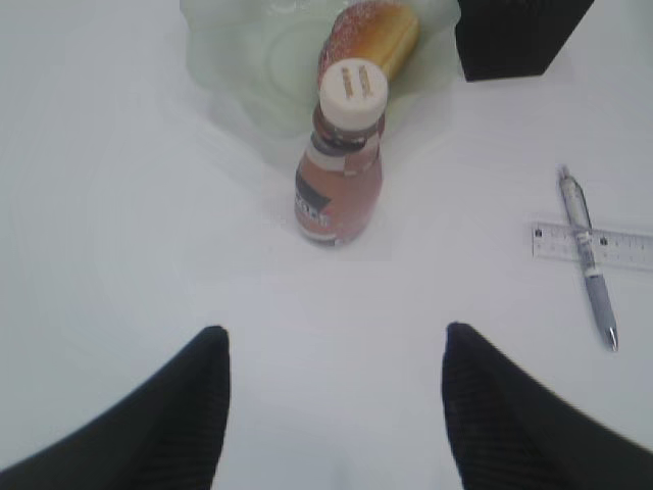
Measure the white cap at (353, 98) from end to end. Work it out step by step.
True size ≈ 3.3 cm
Endpoints: (353, 58), (353, 130)
Size in the image = 130 − 58 = 72 px
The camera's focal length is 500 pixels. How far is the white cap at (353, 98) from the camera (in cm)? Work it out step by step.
Depth = focal length × true size ÷ size in the image = 500 × 3.3 ÷ 72 = 22.9 cm
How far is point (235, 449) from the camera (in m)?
0.325
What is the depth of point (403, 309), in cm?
36.3
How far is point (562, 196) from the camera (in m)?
0.404
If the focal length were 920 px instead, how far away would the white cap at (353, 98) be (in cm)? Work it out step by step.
Depth = focal length × true size ÷ size in the image = 920 × 3.3 ÷ 72 = 42.2 cm
